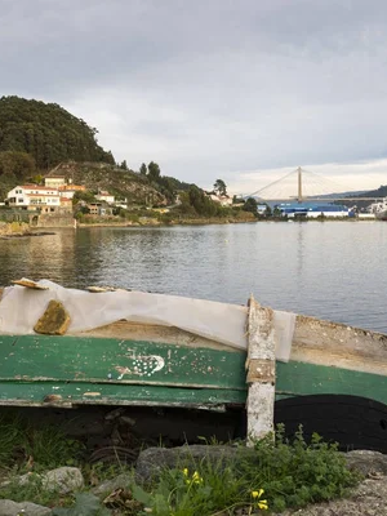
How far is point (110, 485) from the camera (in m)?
3.670
